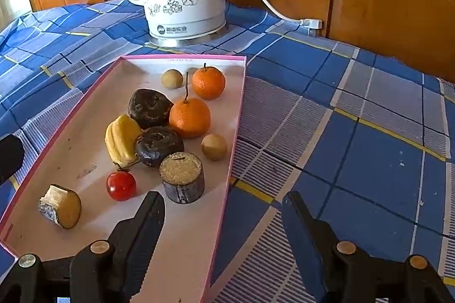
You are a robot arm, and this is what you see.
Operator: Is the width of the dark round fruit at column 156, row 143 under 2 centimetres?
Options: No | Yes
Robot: No
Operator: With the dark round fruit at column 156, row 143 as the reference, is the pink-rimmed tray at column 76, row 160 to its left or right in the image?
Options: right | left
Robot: left
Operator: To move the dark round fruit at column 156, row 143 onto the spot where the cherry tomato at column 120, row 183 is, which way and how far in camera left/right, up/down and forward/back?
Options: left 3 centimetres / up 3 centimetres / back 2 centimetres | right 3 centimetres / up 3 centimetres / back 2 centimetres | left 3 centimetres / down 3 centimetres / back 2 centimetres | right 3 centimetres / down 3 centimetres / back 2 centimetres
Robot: left 3 centimetres / down 3 centimetres / back 2 centimetres
